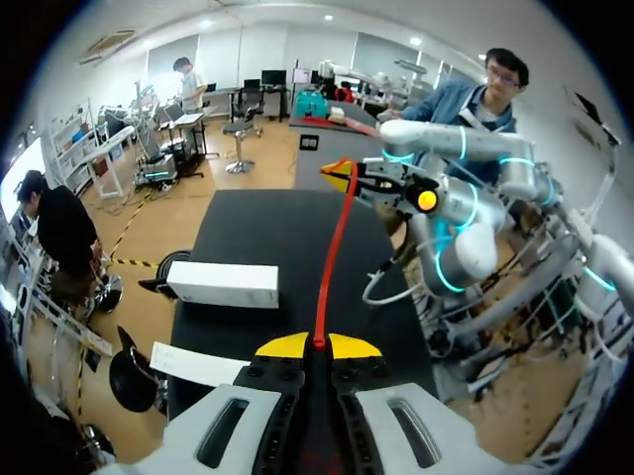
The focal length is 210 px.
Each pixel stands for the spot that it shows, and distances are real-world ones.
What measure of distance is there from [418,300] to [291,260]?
3.121ft

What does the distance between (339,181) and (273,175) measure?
7.367 ft

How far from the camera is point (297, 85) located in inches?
138.68

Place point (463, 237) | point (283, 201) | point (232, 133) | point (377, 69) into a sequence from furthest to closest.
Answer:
point (377, 69), point (232, 133), point (283, 201), point (463, 237)

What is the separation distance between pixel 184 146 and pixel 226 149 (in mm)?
912

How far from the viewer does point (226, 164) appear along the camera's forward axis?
2.447m

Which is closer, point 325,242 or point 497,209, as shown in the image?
point 497,209

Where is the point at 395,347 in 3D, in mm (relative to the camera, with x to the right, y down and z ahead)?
(196, 274, 485)

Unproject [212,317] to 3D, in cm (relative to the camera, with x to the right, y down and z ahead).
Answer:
(-28.4, 18.9, 47.0)

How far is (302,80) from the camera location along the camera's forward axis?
3.423 metres

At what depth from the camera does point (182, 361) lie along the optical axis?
0.292 meters

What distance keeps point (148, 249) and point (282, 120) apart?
3.870 meters

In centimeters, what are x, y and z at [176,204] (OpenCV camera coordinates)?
(-155.5, -43.3, 183.5)

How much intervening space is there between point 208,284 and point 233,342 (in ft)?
0.514

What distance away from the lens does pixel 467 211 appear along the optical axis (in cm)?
32.2

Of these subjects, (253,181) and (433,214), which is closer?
(433,214)

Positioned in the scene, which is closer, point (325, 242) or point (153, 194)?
point (325, 242)

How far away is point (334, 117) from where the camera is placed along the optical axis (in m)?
1.636

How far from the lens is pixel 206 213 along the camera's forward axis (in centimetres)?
71.4

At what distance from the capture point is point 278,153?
9.080ft

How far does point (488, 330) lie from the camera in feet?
3.543

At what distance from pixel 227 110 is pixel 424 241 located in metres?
5.280

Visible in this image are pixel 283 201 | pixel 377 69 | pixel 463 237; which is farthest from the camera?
pixel 377 69
